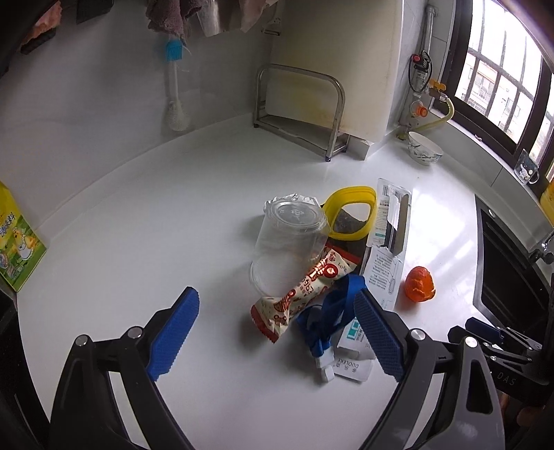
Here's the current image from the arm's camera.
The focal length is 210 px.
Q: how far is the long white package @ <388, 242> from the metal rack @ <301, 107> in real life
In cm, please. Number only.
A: 31.7
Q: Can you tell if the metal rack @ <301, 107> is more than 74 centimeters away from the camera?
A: no
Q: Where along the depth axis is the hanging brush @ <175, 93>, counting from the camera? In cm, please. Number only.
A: 28.9
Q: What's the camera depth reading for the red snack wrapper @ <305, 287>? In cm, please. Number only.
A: 18.0
